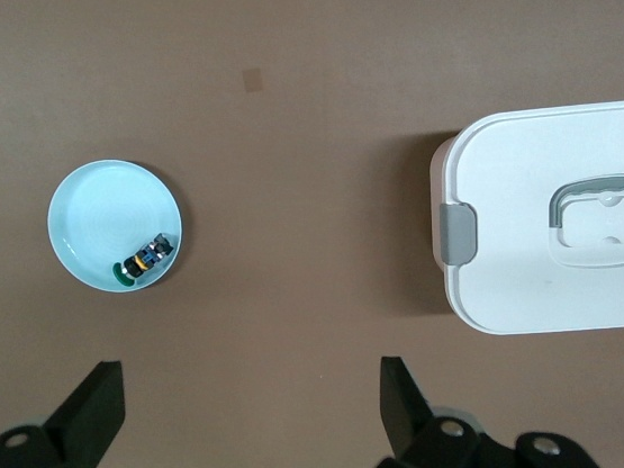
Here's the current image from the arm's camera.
jaw tip to the white box at pixel (531, 232) distance: 384 mm
